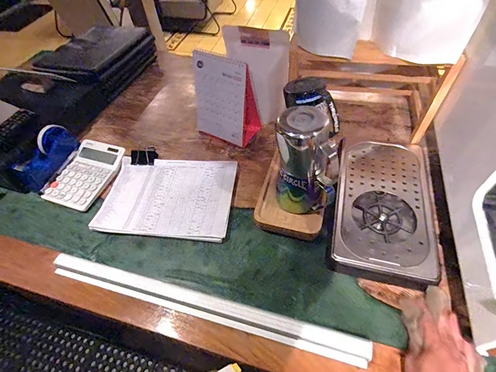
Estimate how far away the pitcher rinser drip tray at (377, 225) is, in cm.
58.3
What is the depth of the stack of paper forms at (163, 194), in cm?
67.1
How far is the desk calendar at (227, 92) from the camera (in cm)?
71.2
